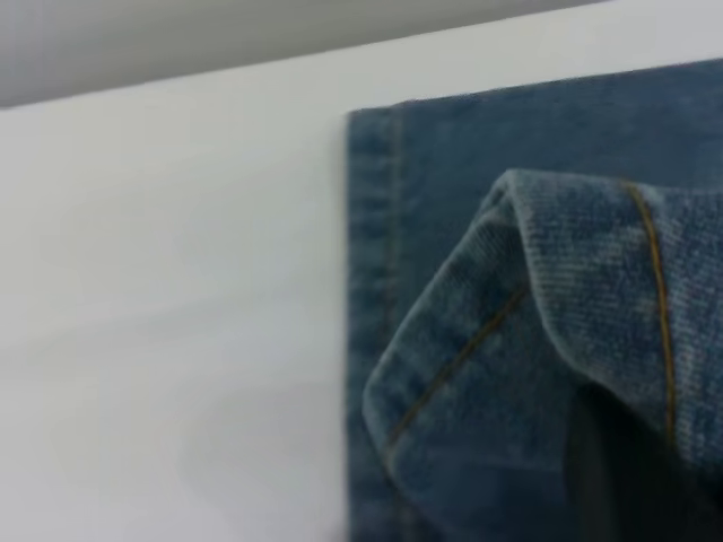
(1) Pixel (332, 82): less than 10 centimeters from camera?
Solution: nope
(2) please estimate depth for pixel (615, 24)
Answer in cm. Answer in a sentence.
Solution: In this image, the depth of pixel (615, 24) is roughly 24.3 centimeters.
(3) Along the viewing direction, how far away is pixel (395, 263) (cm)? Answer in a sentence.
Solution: Pixel (395, 263) lies at roughly 19.4 centimeters from the camera.
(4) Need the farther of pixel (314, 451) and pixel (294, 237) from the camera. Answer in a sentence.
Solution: Of the two, pixel (314, 451) and pixel (294, 237), the farther is pixel (294, 237).
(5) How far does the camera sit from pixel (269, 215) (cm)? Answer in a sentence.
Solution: The estimated depth of pixel (269, 215) from the camera is 21.1 centimeters.
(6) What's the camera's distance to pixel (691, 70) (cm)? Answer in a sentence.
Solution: Pixel (691, 70) appears at a camera distance of 21.2 centimeters.
